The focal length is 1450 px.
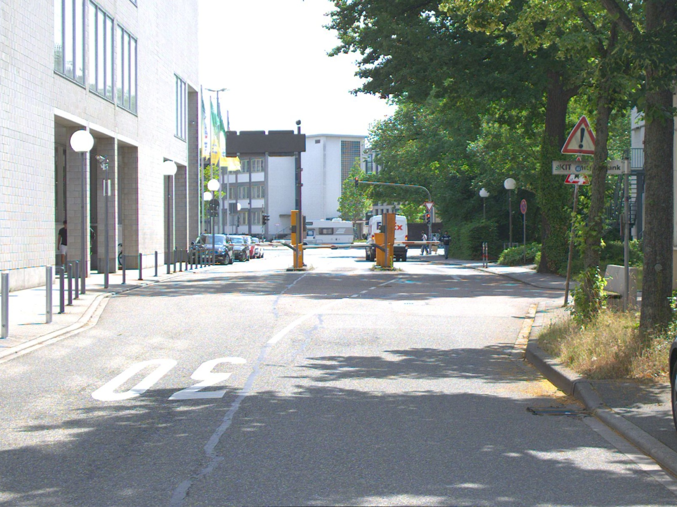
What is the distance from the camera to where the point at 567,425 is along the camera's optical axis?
1179 centimetres

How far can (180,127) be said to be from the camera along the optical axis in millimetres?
64845

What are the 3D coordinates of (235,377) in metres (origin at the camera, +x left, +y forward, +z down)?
(1.08, 15.09, 1.28)

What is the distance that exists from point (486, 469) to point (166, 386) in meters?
5.54

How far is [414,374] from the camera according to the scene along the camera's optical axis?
51.3 feet

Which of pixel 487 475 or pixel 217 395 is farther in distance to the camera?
pixel 217 395

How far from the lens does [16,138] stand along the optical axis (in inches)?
1376

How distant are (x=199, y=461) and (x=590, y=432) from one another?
335cm

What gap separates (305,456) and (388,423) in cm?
179

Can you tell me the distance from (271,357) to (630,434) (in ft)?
22.9

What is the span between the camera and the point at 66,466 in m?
9.47

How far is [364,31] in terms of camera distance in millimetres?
52887

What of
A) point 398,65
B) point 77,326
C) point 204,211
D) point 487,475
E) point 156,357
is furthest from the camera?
point 204,211

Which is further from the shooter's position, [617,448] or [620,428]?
[620,428]

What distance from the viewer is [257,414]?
1207 centimetres

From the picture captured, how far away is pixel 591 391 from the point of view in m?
13.2

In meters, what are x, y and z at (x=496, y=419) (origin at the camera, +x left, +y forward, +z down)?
(-1.32, 12.10, 1.38)

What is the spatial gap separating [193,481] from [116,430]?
2.56 meters

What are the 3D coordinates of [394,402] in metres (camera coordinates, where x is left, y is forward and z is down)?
(-0.51, 13.13, 1.34)

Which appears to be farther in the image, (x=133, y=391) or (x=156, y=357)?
(x=156, y=357)

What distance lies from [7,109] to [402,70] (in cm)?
1514

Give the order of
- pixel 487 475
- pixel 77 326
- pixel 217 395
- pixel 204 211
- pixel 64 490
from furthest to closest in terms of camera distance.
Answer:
pixel 204 211
pixel 77 326
pixel 217 395
pixel 487 475
pixel 64 490

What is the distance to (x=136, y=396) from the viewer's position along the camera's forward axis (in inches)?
531
